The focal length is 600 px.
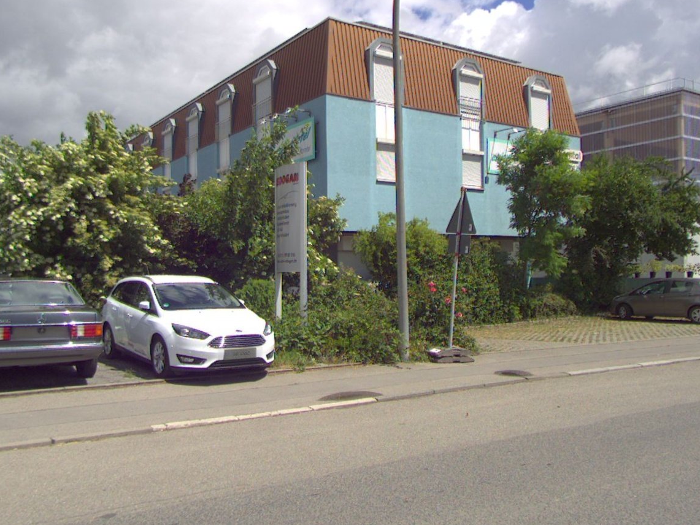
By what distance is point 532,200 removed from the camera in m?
23.0

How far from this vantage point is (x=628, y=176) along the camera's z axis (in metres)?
24.5

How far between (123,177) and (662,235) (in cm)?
2256

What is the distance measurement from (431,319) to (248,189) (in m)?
5.31

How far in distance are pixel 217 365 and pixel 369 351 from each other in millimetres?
2916

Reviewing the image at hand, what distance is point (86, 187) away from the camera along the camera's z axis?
13.1 m

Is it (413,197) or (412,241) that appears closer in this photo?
(412,241)

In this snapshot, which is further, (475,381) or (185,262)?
(185,262)

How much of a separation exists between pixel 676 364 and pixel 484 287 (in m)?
11.3

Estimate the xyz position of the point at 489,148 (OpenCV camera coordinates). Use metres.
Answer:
(6.05, -4.83, 27.78)

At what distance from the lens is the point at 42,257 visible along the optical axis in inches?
501

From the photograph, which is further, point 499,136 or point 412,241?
point 499,136

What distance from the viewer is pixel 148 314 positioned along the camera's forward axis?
28.9 ft

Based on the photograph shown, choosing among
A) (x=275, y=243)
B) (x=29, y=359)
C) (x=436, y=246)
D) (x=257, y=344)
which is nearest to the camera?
(x=29, y=359)

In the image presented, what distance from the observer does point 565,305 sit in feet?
83.6

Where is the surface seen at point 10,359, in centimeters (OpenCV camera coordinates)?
(-415, 115, 691)

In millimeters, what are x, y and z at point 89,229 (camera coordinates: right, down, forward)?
(-5849, -706, 12909)

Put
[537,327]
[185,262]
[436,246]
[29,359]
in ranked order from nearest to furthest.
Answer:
1. [29,359]
2. [185,262]
3. [537,327]
4. [436,246]

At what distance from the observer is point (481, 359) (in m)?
10.9

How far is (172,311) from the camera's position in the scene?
27.8 ft

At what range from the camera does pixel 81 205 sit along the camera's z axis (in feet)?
42.7

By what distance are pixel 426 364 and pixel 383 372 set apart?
1.08m

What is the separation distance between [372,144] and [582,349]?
1291 cm
